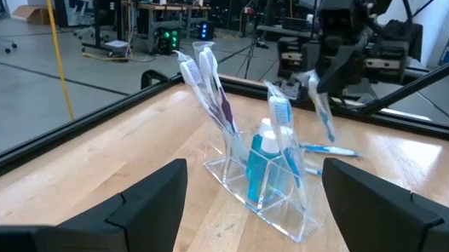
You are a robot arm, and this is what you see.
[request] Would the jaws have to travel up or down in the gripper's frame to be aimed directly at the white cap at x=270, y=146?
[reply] down
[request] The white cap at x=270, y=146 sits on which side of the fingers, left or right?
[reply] right
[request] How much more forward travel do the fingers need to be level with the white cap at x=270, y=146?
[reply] around 21.0 cm
